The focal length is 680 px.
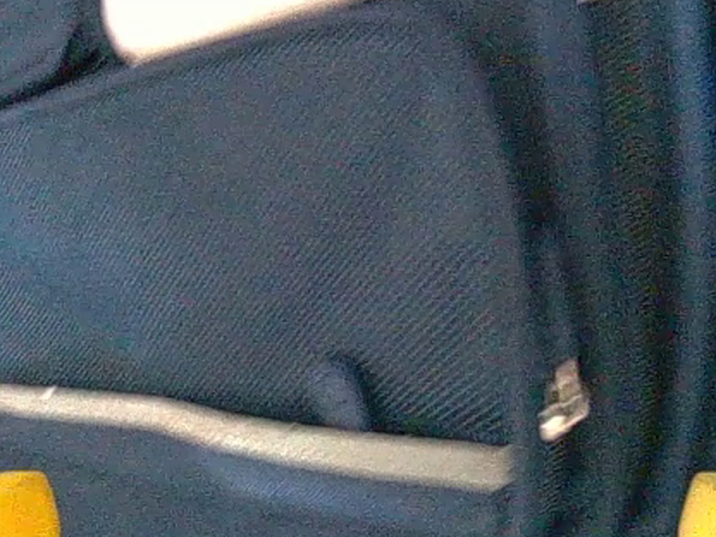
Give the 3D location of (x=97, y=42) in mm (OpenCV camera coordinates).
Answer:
(-78, -68, 200)

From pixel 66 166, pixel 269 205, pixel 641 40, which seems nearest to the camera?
pixel 641 40

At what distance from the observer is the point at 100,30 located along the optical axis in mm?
197

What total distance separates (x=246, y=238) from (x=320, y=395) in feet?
0.14

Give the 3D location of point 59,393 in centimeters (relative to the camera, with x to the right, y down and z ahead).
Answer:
(-10.3, 4.3, 23.3)

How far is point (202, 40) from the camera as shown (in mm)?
174

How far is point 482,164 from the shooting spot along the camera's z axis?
0.13 metres

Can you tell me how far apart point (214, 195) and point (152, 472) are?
0.312ft

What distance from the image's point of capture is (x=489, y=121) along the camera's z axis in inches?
5.17

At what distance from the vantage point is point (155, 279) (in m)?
0.19

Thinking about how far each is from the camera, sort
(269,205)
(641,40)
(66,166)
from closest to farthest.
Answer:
1. (641,40)
2. (269,205)
3. (66,166)

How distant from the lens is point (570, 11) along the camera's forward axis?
0.13 m

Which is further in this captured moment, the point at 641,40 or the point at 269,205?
the point at 269,205

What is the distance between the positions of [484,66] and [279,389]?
9.4cm

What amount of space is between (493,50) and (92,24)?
126 millimetres

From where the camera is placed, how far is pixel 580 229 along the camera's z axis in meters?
0.14

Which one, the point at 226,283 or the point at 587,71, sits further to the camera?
the point at 226,283

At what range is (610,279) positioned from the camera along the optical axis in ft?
0.46

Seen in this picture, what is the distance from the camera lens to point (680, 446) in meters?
0.15

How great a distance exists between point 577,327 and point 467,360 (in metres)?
0.02

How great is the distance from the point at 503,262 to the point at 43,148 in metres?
0.15

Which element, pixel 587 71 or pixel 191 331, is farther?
pixel 191 331

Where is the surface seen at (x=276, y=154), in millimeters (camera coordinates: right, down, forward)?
(-19, -27, 156)
